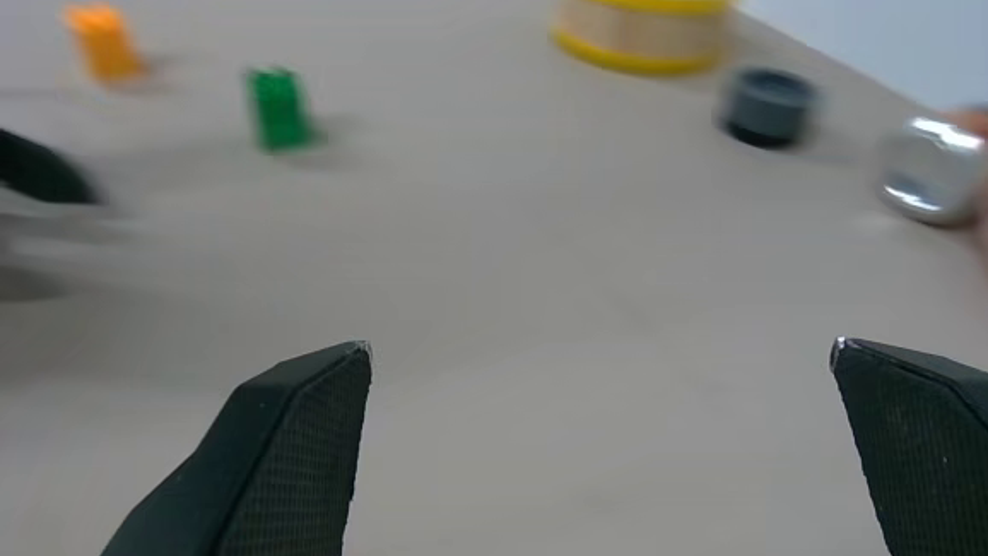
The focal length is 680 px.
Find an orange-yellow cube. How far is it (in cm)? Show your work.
Location: (106, 40)
Edge pixels: (83, 50), (124, 31)
Apparent size = √((124 - 83)² + (50 - 31)²) = 45 px
True size ≈ 3.1 cm
Distance from the camera = focal length · true size / apparent size = 680 · 3.1 / 45 = 46.8 cm
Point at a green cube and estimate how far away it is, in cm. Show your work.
Location: (274, 108)
Edge pixels: (265, 67), (292, 149)
Apparent size = √((292 - 265)² + (149 - 67)²) = 86 px
True size ≈ 4.9 cm
Distance from the camera = focal length · true size / apparent size = 680 · 4.9 / 86 = 38.7 cm
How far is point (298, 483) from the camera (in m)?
0.071
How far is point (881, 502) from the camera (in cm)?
8.8
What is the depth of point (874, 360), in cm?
9.0
